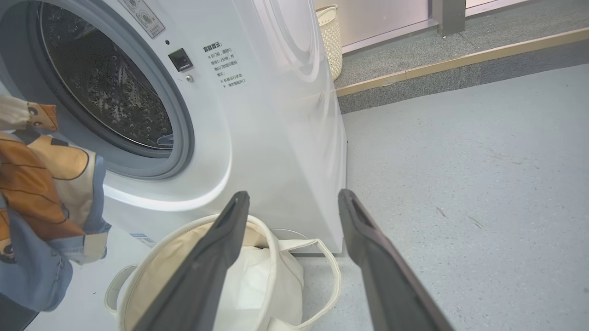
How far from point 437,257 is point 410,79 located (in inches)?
26.74

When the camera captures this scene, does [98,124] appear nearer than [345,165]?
Yes

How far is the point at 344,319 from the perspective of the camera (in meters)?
0.441

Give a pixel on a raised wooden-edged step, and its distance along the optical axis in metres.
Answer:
[460,59], 0.786 metres

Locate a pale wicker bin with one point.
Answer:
(329, 37)

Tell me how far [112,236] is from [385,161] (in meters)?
1.160

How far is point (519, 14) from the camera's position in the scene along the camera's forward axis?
85.7 centimetres

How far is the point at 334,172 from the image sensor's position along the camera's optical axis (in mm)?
552

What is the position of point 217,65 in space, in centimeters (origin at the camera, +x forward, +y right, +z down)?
(25.2, -8.3, -11.1)

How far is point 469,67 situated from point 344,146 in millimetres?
554

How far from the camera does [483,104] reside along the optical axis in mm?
746

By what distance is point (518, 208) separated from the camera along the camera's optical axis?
47.7 centimetres

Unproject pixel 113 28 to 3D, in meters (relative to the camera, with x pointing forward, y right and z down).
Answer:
(0.256, -0.209, -0.160)

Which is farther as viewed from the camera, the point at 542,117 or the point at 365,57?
the point at 365,57

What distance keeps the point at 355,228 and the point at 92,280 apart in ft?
3.754

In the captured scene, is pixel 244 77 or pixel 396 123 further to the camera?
pixel 396 123

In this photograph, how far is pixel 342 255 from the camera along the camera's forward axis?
1.740 ft

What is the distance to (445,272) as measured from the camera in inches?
17.32

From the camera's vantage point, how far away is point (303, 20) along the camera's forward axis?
0.424 m
